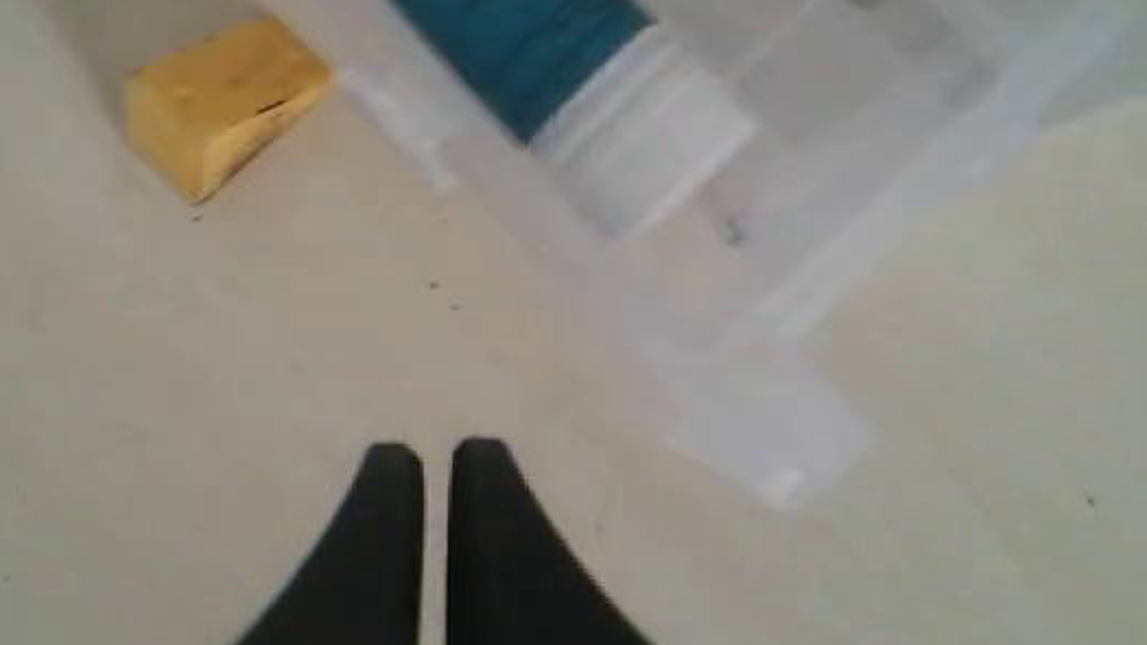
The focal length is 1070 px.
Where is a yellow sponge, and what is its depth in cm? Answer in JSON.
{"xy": [213, 101], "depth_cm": 34.1}
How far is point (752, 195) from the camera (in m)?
0.378
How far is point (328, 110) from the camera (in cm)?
38.5
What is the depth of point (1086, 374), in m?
0.386
